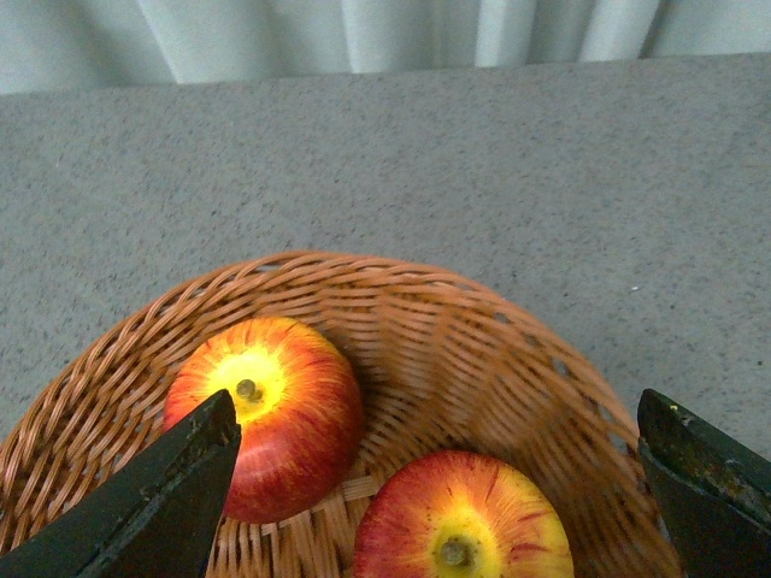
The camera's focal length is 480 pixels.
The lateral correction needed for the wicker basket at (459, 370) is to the right.
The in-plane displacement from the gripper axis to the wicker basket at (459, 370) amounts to 0.022m right and 0.058m down.
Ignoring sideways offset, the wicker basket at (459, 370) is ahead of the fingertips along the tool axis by 0.081m.
